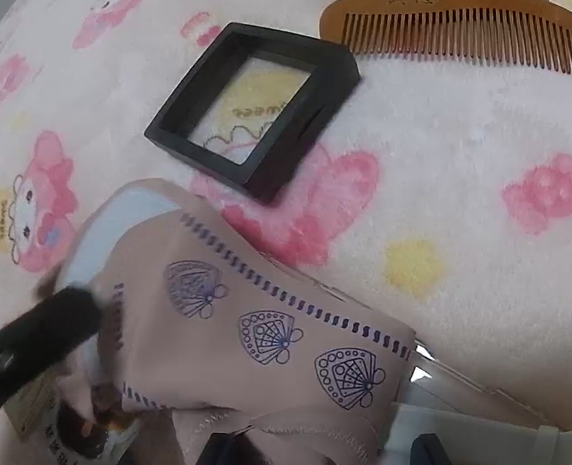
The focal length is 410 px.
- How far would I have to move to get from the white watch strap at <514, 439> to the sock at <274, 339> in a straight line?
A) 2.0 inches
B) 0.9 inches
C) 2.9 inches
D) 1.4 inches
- C
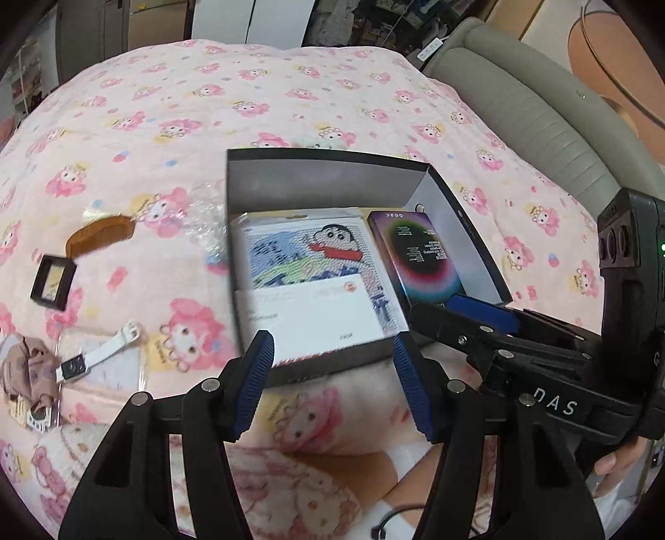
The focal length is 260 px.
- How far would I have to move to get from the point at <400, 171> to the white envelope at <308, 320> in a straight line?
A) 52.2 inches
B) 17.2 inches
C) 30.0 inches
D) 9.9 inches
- D
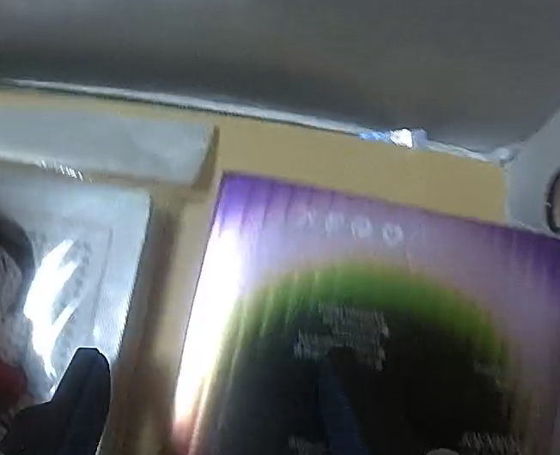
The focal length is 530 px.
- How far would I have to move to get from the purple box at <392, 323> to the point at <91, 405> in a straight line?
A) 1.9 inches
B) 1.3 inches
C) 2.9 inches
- C
